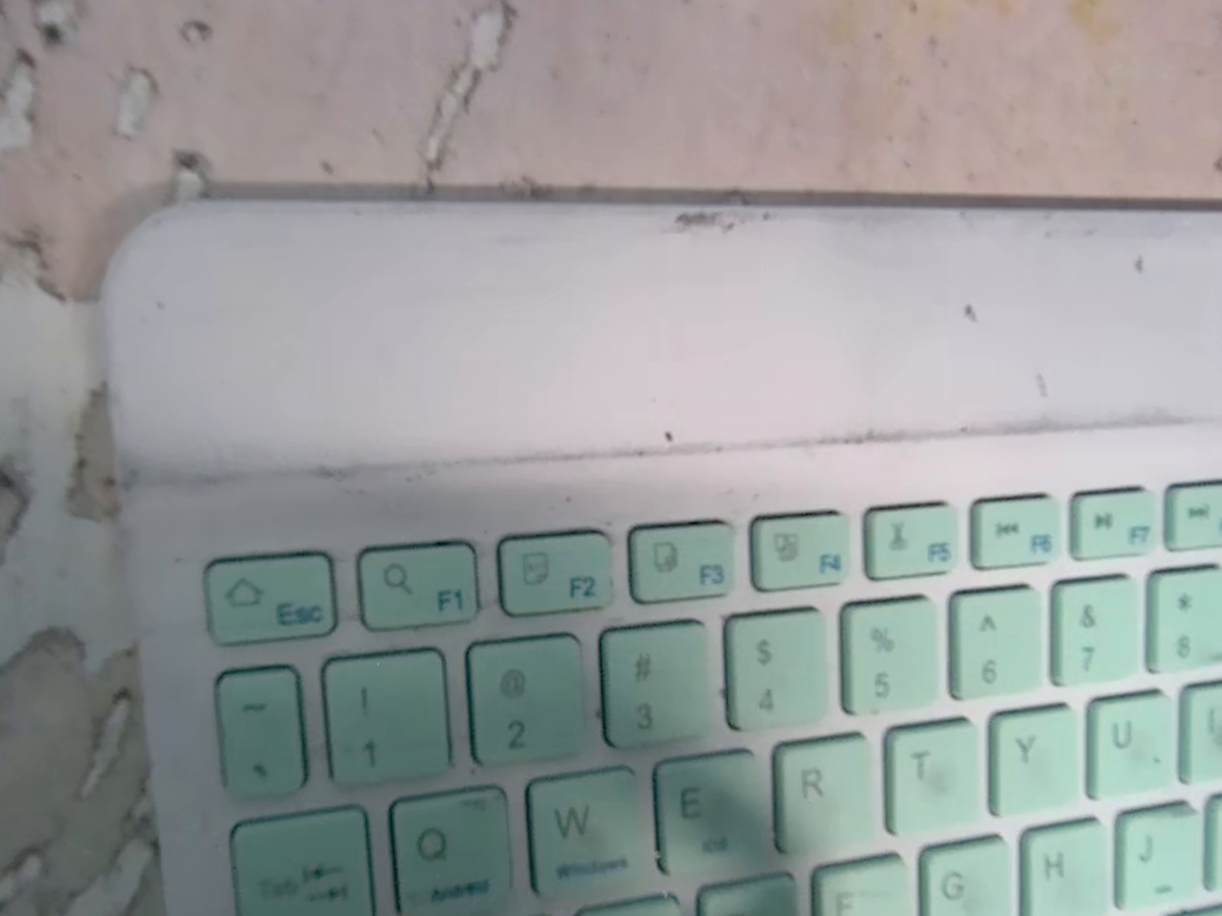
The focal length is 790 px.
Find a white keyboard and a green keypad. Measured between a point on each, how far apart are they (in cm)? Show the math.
White keyboard: at (788, 612), depth ≈ 10.1 cm
Green keypad: at (655, 656), depth ≈ 9.7 cm
Difference in the image plane ≈ 1.8 cm
Depth difference = 10.1 - 9.7 = 0.4 cm
Distance = √(difference in the image plane² + depth difference²) = √(1.8² + 0.4²) = 1.8 cm
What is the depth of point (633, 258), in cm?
9.6
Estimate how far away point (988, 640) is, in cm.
10.7
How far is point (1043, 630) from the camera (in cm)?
10.9
